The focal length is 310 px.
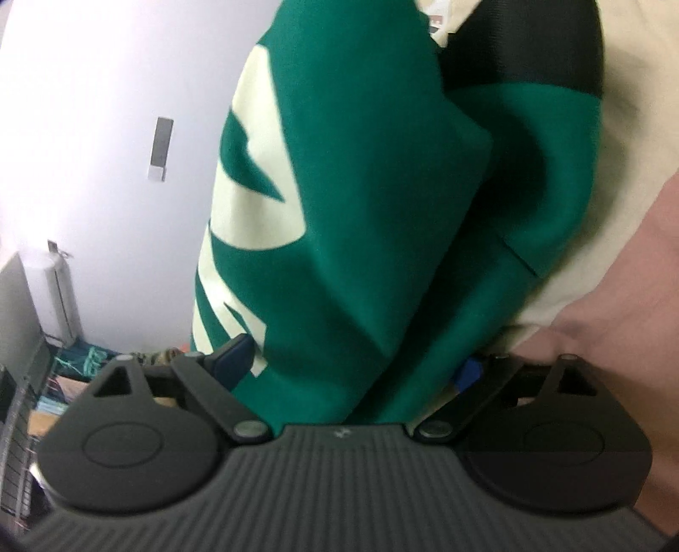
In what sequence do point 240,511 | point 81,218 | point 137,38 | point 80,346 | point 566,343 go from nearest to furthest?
point 240,511 < point 566,343 < point 137,38 < point 81,218 < point 80,346

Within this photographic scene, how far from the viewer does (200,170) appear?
1443 millimetres

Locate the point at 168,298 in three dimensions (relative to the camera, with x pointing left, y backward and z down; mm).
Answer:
(1132, -1804, 226)

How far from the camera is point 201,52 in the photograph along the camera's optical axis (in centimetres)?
111.5

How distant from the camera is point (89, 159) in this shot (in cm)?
120.7

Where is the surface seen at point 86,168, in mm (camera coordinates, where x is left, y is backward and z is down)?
(1390, -1224, -511)

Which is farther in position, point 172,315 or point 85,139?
point 172,315

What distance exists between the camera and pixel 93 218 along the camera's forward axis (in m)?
1.382

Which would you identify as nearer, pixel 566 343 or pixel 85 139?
pixel 566 343

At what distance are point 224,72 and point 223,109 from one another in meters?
0.188

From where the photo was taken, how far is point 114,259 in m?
1.555

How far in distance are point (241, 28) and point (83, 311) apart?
2.075 metres

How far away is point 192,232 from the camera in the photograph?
1617mm

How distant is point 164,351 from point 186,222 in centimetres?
107.3

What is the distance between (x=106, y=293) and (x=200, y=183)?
3.443 ft

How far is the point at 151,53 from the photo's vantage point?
3.403 ft

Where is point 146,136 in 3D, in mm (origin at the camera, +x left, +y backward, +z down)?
(991, -1261, -630)

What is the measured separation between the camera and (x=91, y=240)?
144.6cm

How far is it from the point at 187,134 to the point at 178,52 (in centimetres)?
42.9

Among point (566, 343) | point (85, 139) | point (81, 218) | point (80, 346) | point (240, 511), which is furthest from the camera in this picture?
point (80, 346)

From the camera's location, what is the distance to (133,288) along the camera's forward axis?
1698 millimetres

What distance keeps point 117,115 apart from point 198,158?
1.721ft

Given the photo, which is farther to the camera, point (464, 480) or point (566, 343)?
point (566, 343)
